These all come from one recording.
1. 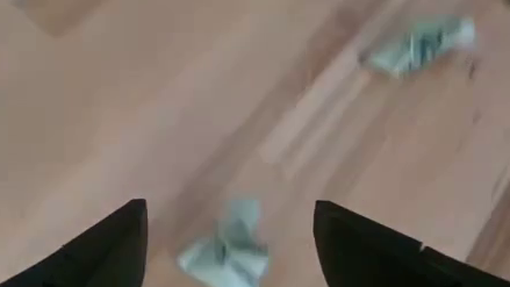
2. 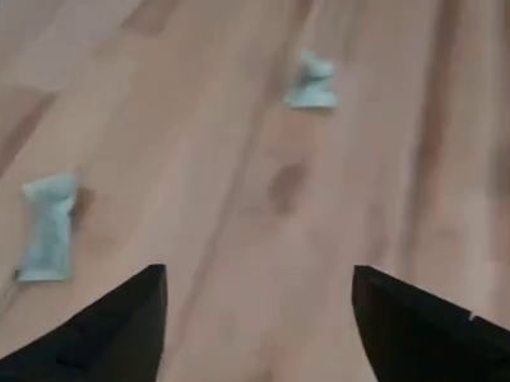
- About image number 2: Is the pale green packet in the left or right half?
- Left.
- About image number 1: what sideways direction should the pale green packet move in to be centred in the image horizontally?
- Left.
